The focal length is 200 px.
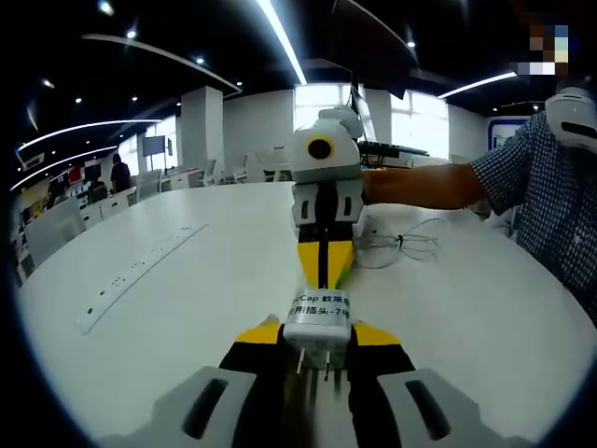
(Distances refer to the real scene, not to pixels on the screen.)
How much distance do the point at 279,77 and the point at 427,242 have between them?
5090mm

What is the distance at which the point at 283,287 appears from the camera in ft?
0.611

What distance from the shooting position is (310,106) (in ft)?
13.964

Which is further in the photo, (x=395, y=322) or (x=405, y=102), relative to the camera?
(x=405, y=102)

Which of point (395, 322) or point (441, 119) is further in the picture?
point (441, 119)

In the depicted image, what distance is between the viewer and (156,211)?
18.85 inches

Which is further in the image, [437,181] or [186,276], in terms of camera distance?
[437,181]

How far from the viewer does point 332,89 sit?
3.978 metres

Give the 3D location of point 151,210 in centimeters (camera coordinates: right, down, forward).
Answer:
(-53.3, -6.3, 49.7)

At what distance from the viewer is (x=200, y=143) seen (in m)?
3.505

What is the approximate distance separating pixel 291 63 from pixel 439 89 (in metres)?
3.456

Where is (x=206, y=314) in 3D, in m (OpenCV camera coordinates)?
(-0.093, 0.076, 0.146)

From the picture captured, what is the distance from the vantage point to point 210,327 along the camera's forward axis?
13.3cm

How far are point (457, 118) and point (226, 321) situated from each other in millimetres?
5859

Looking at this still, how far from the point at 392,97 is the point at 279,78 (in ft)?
9.032

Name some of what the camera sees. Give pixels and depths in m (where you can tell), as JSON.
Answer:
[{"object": "charger adapter", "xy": [317, 320], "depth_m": 0.093}, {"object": "long flat white power strip", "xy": [140, 271]}, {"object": "thin white cable", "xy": [410, 243]}, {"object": "table", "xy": [187, 280], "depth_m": 0.188}]

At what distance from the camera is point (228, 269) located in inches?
8.41

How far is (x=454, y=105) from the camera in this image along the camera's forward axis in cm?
327.7
